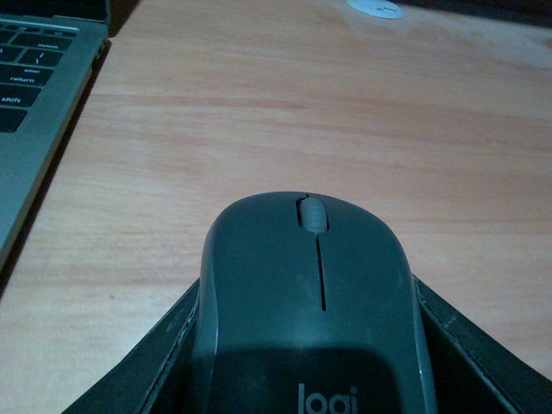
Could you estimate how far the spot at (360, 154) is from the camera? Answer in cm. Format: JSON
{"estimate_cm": 19.7}

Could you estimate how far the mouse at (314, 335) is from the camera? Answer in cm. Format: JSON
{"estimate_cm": 7.1}

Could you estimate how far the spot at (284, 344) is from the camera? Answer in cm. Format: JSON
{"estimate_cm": 7.0}

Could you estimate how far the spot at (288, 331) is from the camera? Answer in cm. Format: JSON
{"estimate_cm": 7.1}

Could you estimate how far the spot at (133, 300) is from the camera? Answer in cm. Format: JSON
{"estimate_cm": 11.2}

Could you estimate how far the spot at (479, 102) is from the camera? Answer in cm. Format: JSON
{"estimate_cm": 27.7}

